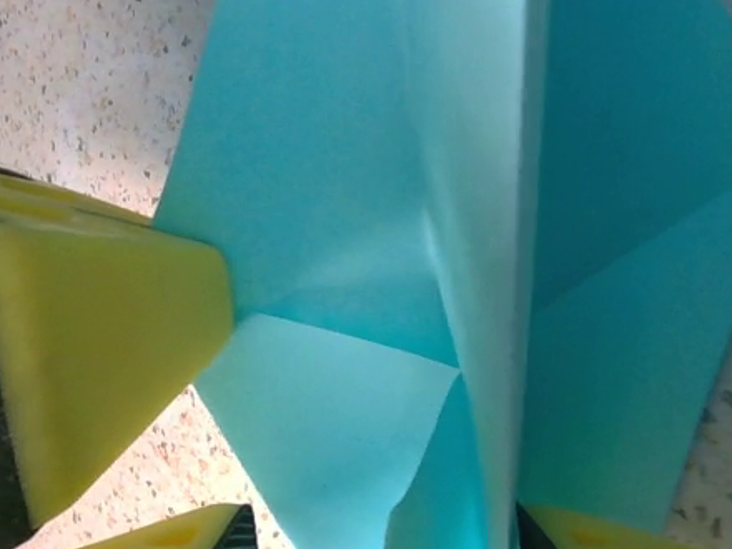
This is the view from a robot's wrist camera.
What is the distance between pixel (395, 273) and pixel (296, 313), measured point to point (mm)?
18 mm
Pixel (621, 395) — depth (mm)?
91 mm
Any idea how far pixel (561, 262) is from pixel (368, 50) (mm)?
42 mm
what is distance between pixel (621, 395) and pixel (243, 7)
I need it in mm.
79 mm
